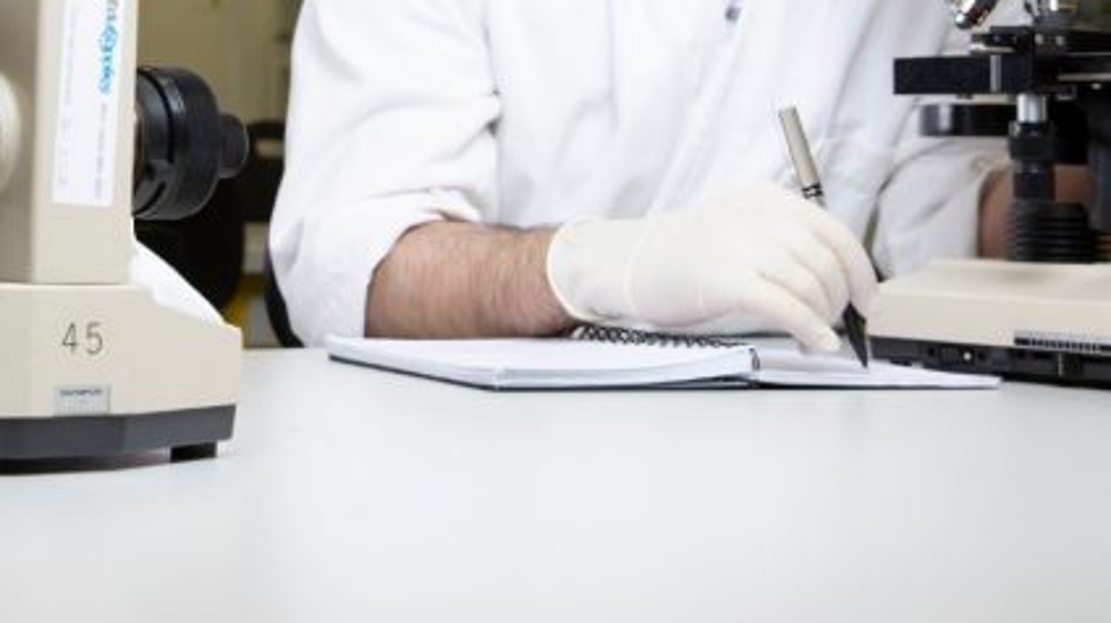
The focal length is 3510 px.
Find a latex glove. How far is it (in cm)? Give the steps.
Pixel: (716, 265)
Opposite edges: (546, 268), (871, 268)
Size in the image = 871 - 546 = 325 px
True size ≈ 17.9 cm
Distance = focal length * true size / size in the image = 3510 * 17.9 / 325 = 193.3 cm
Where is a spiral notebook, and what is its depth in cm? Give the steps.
Pixel: (632, 362)
Opposite edges: (328, 352), (994, 378)
Size in the image = sqrt((994 - 328)^2 + (378 - 352)^2) = 667 px
True size ≈ 35.3 cm
Distance = focal length * true size / size in the image = 3510 * 35.3 / 667 = 185.8 cm
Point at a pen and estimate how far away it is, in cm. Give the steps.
Pixel: (818, 197)
Opposite edges: (787, 108), (866, 367)
Size in the image = sqrt((866 - 787)^2 + (367 - 108)^2) = 271 px
True size ≈ 15.3 cm
Distance = focal length * true size / size in the image = 3510 * 15.3 / 271 = 198.2 cm
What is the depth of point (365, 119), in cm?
227.5
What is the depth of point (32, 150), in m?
1.509
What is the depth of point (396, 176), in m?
2.231
